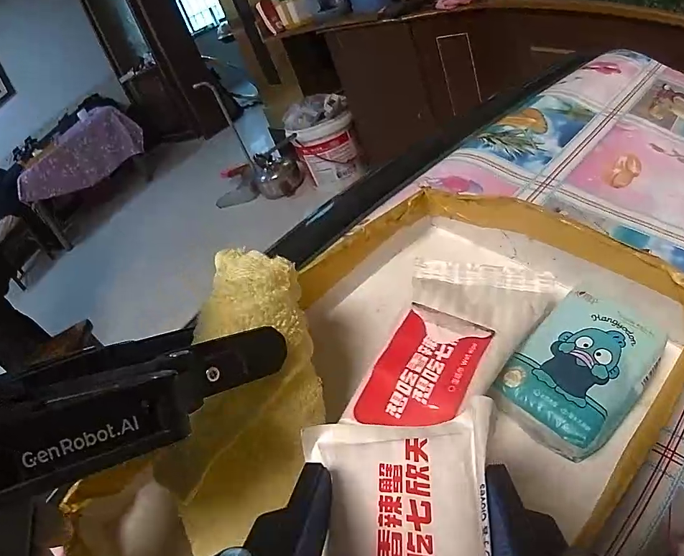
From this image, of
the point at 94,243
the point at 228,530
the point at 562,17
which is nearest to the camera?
the point at 228,530

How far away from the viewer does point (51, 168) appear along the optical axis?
2.782 metres

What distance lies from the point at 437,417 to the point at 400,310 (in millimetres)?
99

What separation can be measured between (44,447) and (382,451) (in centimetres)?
9.4

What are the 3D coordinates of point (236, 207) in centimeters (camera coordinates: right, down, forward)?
(-55.4, -37.8, 227.8)

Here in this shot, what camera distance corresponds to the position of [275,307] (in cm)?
18.4

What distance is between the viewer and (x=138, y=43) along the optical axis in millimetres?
3578

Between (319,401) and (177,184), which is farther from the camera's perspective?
(177,184)

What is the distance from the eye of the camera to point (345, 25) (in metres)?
1.424

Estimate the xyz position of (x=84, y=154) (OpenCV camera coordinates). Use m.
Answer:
(-2.000, -1.032, 2.938)

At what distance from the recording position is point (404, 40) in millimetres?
1307

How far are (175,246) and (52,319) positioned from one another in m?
1.047

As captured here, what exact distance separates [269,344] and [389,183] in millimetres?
236

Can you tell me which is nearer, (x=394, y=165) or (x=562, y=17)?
(x=394, y=165)

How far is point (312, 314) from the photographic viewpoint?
0.261 meters

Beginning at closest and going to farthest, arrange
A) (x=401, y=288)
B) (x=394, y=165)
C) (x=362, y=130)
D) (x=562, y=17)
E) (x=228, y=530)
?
1. (x=228, y=530)
2. (x=401, y=288)
3. (x=394, y=165)
4. (x=562, y=17)
5. (x=362, y=130)

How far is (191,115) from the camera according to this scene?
3383 millimetres

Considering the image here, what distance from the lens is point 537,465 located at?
0.160m

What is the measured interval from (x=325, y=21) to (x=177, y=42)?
213.8cm

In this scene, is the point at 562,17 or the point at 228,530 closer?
the point at 228,530

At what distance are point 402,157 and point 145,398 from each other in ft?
1.122

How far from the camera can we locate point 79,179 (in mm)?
2988

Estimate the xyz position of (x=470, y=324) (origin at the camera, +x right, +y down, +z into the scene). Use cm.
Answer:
(5.6, 2.0, 18.7)
